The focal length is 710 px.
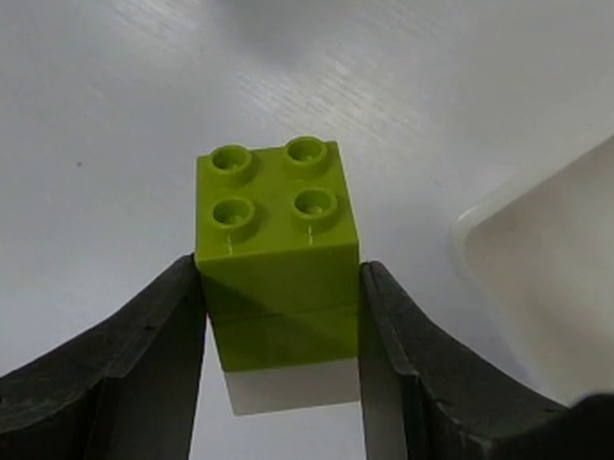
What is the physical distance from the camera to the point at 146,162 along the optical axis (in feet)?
1.20

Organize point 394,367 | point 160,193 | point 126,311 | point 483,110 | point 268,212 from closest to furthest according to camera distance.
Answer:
point 394,367 → point 126,311 → point 268,212 → point 483,110 → point 160,193

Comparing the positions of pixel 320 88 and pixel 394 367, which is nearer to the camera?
pixel 394 367

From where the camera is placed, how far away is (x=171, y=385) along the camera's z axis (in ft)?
0.37

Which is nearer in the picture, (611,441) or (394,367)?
(611,441)

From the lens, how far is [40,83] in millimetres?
373

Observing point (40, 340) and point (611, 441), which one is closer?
point (611, 441)

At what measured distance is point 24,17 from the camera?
0.37 m

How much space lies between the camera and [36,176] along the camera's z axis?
37.7 cm

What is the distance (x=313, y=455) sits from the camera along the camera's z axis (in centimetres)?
35.8

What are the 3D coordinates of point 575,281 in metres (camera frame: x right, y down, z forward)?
(0.123, 0.023, 0.325)

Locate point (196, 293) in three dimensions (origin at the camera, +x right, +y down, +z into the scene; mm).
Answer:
(-21, 12, 134)

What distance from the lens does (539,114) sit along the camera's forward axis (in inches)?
12.78

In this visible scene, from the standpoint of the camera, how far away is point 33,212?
0.38 meters

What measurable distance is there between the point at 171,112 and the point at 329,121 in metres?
0.08

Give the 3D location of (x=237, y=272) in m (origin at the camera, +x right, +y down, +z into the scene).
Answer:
(-0.013, 0.008, 0.137)

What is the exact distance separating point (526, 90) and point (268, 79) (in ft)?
0.41

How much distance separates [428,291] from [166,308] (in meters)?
0.24

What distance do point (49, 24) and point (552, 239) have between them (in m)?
0.28

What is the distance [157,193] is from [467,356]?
29.0cm

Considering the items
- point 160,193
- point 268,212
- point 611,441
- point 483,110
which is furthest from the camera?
point 160,193

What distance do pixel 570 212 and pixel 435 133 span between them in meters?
0.07

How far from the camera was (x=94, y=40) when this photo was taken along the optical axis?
36.5 centimetres
